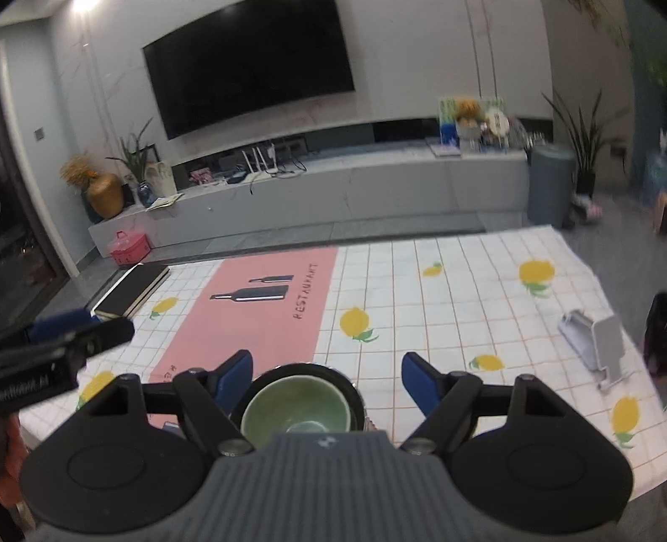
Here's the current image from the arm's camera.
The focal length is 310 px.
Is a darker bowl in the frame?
Yes
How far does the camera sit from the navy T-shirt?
I don't see any navy T-shirt in this image.
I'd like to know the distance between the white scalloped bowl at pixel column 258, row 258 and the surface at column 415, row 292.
I can't tell, because I don't see any white scalloped bowl.
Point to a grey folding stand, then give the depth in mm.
column 595, row 345, 307 mm
